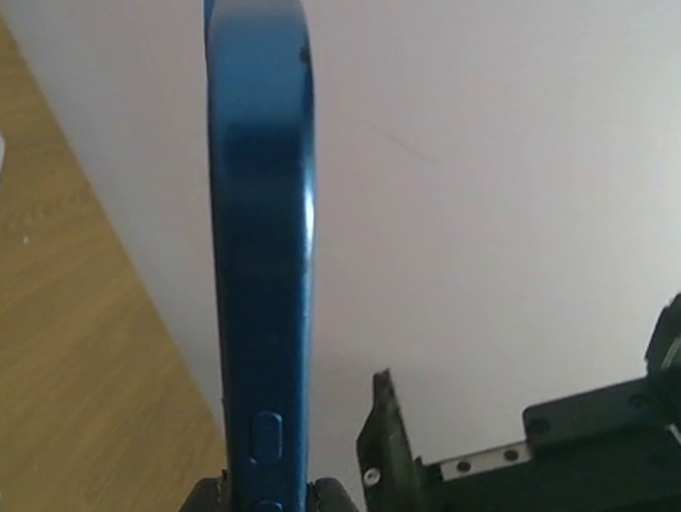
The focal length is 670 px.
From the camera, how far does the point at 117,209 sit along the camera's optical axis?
2.448 feet

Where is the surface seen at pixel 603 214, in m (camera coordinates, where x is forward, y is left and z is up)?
(0.727, -0.272, 0.042)

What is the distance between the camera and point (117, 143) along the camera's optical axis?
0.728 metres

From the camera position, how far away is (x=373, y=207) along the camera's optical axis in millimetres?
738

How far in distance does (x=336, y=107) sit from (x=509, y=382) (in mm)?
369

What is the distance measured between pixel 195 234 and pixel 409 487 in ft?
1.906

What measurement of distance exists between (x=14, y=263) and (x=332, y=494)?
0.497 meters

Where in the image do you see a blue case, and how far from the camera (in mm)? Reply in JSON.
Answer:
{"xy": [261, 290], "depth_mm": 64}

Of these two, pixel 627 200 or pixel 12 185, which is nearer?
pixel 12 185

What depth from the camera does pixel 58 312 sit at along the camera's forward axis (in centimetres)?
53.6

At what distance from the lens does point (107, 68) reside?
0.709 metres

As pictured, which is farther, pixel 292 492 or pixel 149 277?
pixel 149 277

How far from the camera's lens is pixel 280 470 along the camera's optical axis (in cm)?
7.2

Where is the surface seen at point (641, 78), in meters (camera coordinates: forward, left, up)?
(0.689, -0.292, 0.172)

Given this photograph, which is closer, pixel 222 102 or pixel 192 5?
pixel 222 102

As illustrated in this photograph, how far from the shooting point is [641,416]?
0.814 feet

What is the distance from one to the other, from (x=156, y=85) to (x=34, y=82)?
4.97 inches

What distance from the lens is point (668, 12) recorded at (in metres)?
0.672
